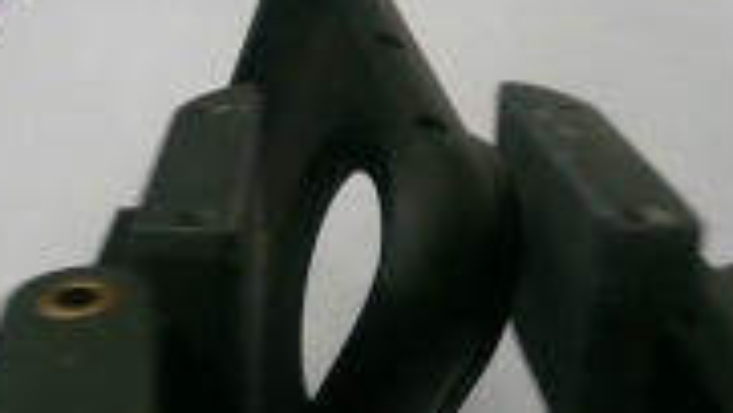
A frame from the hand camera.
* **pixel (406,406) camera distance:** 9.3 cm.
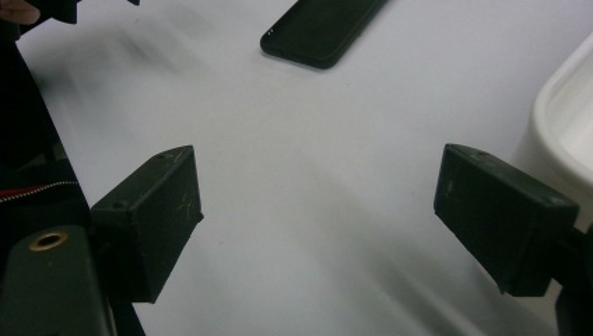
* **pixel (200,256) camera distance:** 17.3 cm.
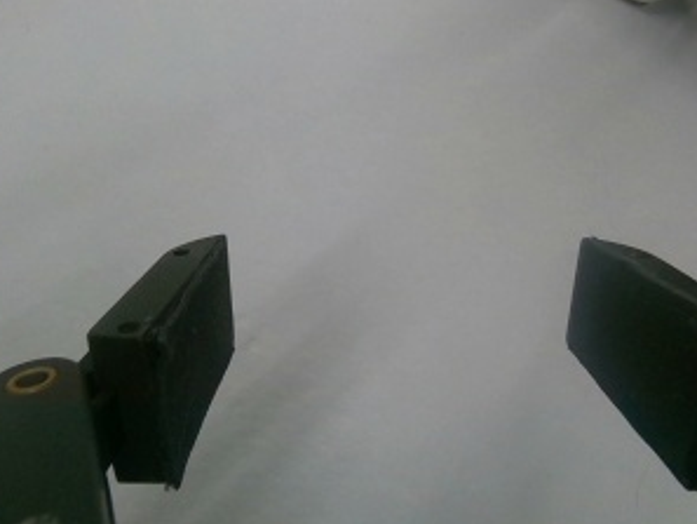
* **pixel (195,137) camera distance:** 18.0 cm.
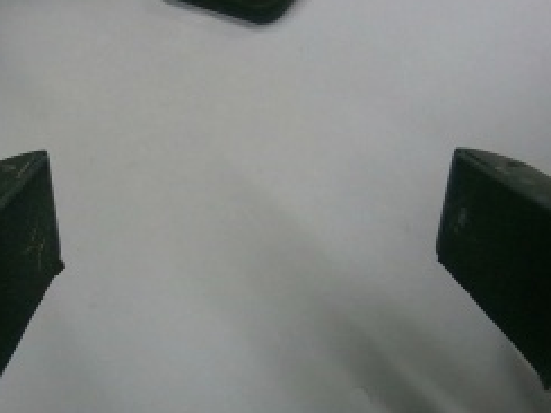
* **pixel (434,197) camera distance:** 17.5 cm.
